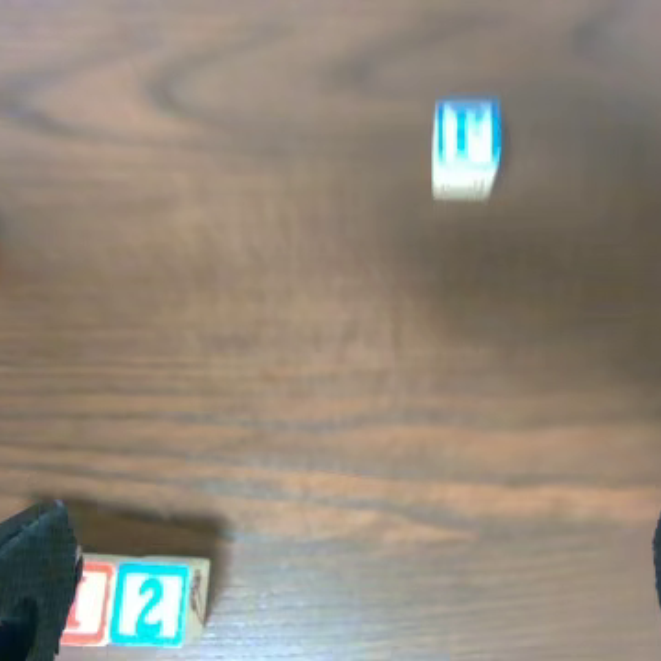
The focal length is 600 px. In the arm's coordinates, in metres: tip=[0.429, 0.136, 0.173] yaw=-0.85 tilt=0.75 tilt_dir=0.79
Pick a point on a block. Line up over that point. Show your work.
Block: at (465, 145)
Spot straight below the gripper: (382, 535)
Offset right in the picture ≈ 0.040 m
Offset up in the picture ≈ 0.176 m
Picture right, in the arm's axes = (cos(yaw), sin(yaw)) = (cos(-0.85), sin(-0.85)) = (0.660, -0.751)
Picture up, in the arm's axes = (-sin(yaw), cos(yaw)) = (0.751, 0.660)
Move = offset right · picture right + offset up · picture up = 0.040 · (0.660, -0.751) + 0.176 · (0.751, 0.660) = (0.159, 0.086) m
Goal = tip + move = (0.429, 0.136) + (0.159, 0.086) = (0.588, 0.222) m
Length of the move = √(0.159² + 0.086²) = 0.181 m
Lined up to begin with (within 0.02 m)? 0.181 ≥ 0.02, so no
